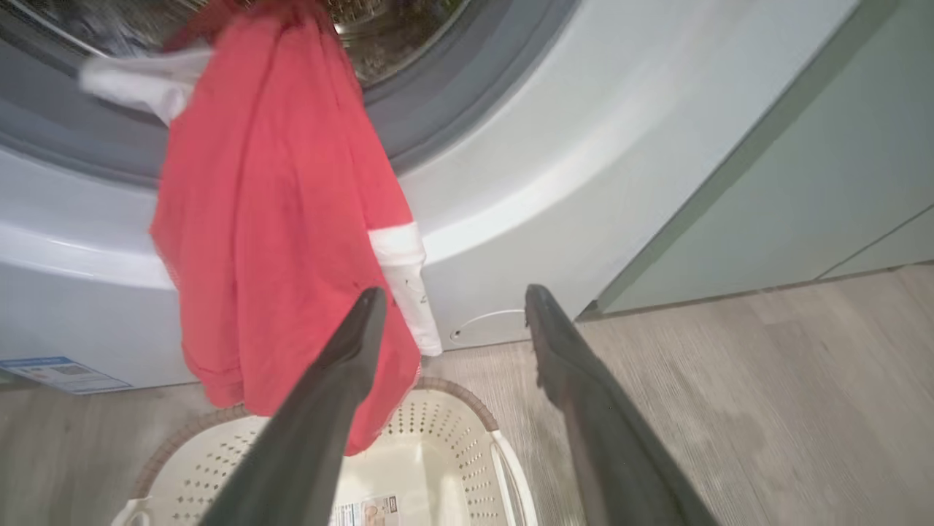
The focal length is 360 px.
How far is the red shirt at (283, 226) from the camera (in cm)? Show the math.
Actual size ≈ 14.3 cm
Opposite edges: (167, 271), (398, 183)
Size in pixels = √((398 − 167)² + (271 − 183)²) = 247 px
Distance from the camera = focal length × actual size / size in pixels = 360 × 14.3 / 247 = 20.8 cm
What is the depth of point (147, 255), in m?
0.234
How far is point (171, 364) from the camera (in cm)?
36.1
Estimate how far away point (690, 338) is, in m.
0.571
